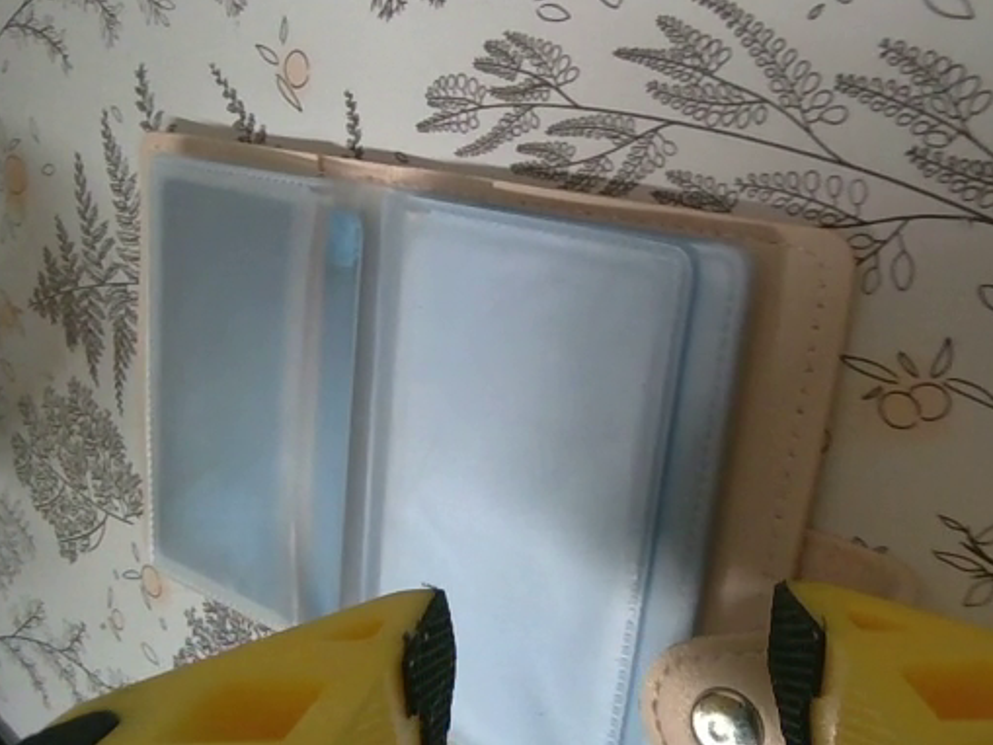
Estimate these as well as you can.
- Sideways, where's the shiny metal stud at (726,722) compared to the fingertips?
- right: 1.6 centimeters
